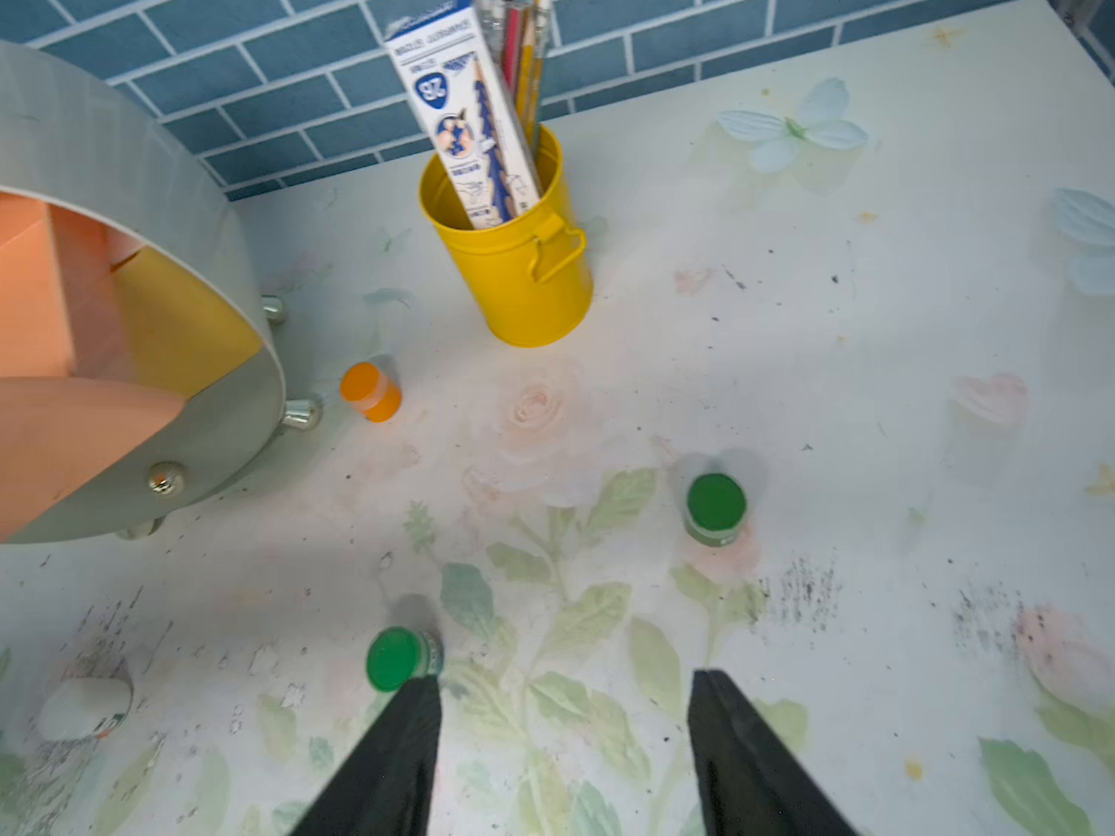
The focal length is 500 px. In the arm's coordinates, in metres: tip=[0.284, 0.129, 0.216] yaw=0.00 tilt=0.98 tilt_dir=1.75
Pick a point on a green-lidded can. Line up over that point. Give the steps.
Green-lidded can: at (404, 656)
Going straight down, the gripper lands at: (653, 698)
Gap right in the picture ≈ -0.136 m
Gap up in the picture ≈ 0.018 m
Picture right, in the arm's axes = (cos(yaw), sin(yaw)) = (cos(0.00), sin(0.00)) = (1.000, 0.000)
Picture up, in the arm's axes = (-sin(yaw), cos(yaw)) = (0.000, 1.000)
Move = gap right * picture right + gap up * picture up = -0.136 * (1.000, 0.000) + 0.018 * (0.000, 1.000) = (-0.136, 0.018) m
New position = tip + move = (0.284, 0.129) + (-0.136, 0.018) = (0.148, 0.147) m
Length of the move = sqrt((-0.136)^2 + 0.018^2) = 0.137 m
Lined up before the move (within 0.02 m)? 0.137 >= 0.02, so no
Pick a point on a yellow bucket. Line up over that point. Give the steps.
Yellow bucket: at (522, 262)
Going straight down, the gripper lands at: (653, 698)
Gap right in the picture ≈ -0.055 m
Gap up in the picture ≈ 0.229 m
Picture right, in the arm's axes = (cos(yaw), sin(yaw)) = (cos(0.00), sin(0.00)) = (1.000, 0.000)
Picture up, in the arm's axes = (-sin(yaw), cos(yaw)) = (0.000, 1.000)
Move = gap right * picture right + gap up * picture up = -0.055 * (1.000, 0.000) + 0.229 * (0.000, 1.000) = (-0.055, 0.229) m
New position = tip + move = (0.284, 0.129) + (-0.055, 0.229) = (0.229, 0.358) m
Length of the move = sqrt((-0.055)^2 + 0.229^2) = 0.236 m
Lined up before the move (within 0.02 m)? 0.236 >= 0.02, so no
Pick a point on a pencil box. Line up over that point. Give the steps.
Pencil box: at (457, 96)
Going straight down, the gripper lands at: (653, 698)
Gap right in the picture ≈ -0.066 m
Gap up in the picture ≈ 0.266 m
Picture right, in the arm's axes = (cos(yaw), sin(yaw)) = (cos(0.00), sin(0.00)) = (1.000, 0.000)
Picture up, in the arm's axes = (-sin(yaw), cos(yaw)) = (0.000, 1.000)
Move = gap right * picture right + gap up * picture up = -0.066 * (1.000, 0.000) + 0.266 * (0.000, 1.000) = (-0.066, 0.266) m
New position = tip + move = (0.284, 0.129) + (-0.066, 0.266) = (0.218, 0.395) m
Length of the move = sqrt((-0.066)^2 + 0.266^2) = 0.274 m
Lined up before the move (within 0.02 m)? 0.274 >= 0.02, so no
